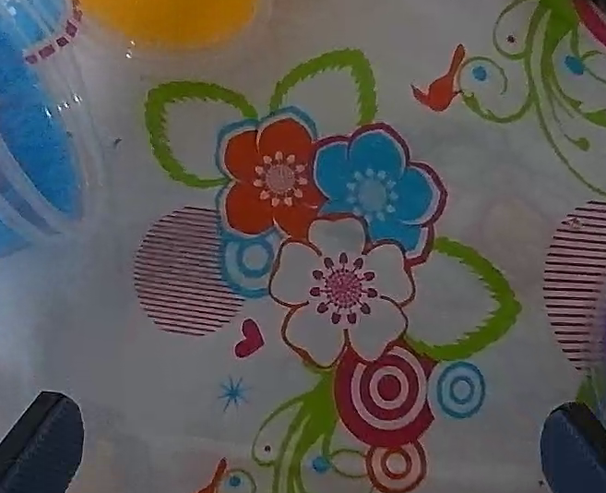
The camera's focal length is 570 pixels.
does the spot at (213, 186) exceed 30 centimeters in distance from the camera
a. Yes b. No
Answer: b
